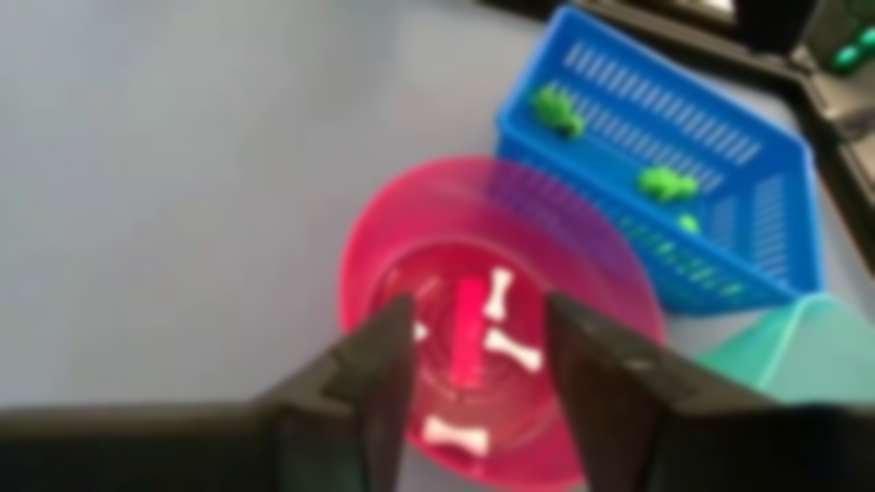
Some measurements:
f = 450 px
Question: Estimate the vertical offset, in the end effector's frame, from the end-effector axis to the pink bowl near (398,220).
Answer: up by 0.3cm

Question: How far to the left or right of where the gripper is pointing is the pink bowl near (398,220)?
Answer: left by 2.6cm

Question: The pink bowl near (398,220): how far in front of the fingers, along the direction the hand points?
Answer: 7.4cm

